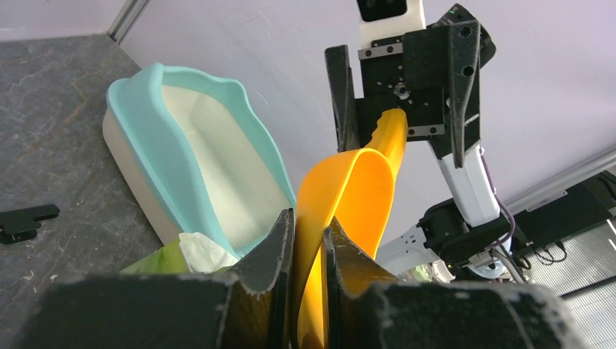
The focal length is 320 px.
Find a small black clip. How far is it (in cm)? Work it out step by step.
Position in the image: (19, 225)
Opposite edges: (26, 208), (31, 239)
Apparent size = √((31 - 26)² + (239 - 208)²) = 31 px
True size ≈ 4.1 cm
Depth = focal length · true size / apparent size = 320 · 4.1 / 31 = 42.3 cm
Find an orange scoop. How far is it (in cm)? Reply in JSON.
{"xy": [330, 199], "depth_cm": 13.0}
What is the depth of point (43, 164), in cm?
47.4
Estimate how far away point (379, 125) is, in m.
0.27
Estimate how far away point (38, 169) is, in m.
0.47
